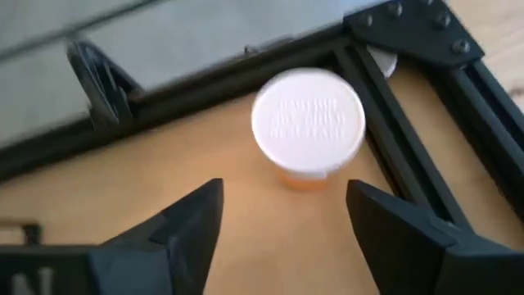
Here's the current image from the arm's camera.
Determine whether the orange bottle at pixel x=309, y=127 is narrower than 10 cm.
Yes.

